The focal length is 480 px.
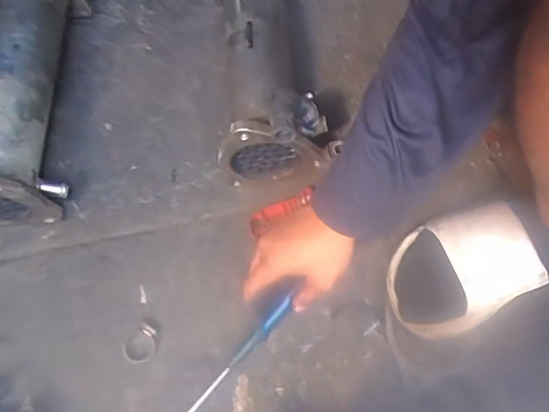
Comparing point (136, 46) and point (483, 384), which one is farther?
point (136, 46)

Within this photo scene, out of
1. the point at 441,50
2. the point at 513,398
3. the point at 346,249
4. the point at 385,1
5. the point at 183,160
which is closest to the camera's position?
the point at 441,50

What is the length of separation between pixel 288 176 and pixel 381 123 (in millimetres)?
197

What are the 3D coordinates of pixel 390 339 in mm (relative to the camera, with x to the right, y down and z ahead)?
(125, 144, 512)

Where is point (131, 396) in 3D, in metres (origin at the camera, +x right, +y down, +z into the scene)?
(-0.134, 0.181, 0.483)

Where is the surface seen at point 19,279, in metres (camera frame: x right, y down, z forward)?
(-0.259, 0.075, 0.527)

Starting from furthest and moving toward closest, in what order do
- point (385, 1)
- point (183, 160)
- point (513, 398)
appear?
point (385, 1) → point (183, 160) → point (513, 398)

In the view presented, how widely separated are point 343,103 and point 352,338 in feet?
1.02

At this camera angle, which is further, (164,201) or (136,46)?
(136,46)

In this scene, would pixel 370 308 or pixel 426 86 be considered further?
pixel 370 308

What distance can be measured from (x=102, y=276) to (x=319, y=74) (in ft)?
1.19

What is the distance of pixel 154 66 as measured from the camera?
642mm

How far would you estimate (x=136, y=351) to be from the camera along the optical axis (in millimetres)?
499

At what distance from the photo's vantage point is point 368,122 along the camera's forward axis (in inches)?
15.72

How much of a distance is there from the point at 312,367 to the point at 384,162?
236 mm

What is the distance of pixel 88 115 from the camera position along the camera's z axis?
0.61m

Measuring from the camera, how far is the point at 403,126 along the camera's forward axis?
383 mm

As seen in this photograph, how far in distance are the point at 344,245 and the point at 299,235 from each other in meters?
0.04

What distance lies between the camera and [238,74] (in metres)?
0.56

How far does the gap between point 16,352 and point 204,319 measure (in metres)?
0.18

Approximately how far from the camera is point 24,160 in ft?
1.67

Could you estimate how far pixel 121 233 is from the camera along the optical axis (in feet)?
1.85

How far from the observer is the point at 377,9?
72.0cm
